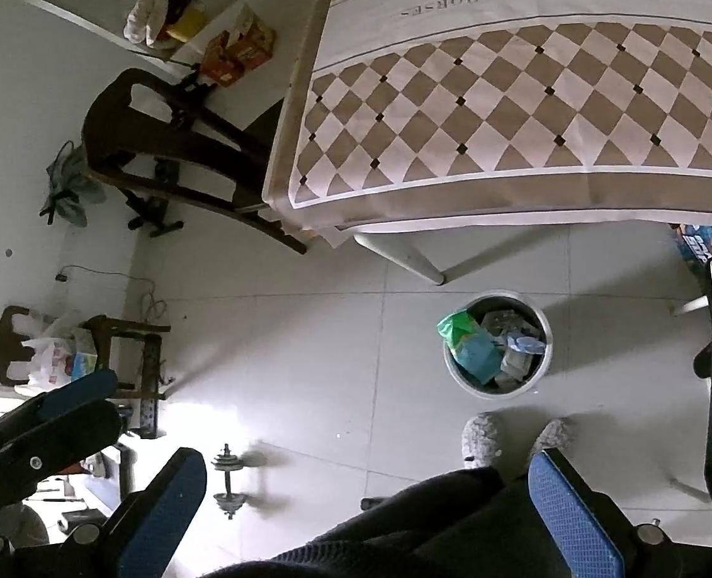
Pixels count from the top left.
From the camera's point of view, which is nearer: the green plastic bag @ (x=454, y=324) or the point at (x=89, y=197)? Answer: the green plastic bag @ (x=454, y=324)
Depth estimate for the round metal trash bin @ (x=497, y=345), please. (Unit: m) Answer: ~0.88 m
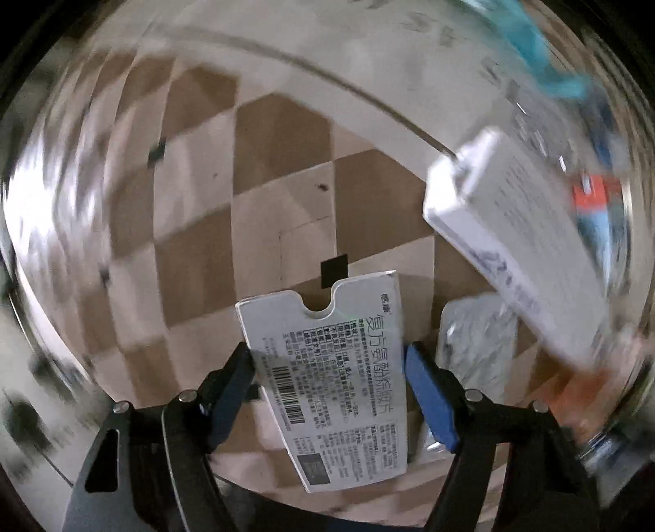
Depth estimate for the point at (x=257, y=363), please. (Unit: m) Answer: ~0.10 m
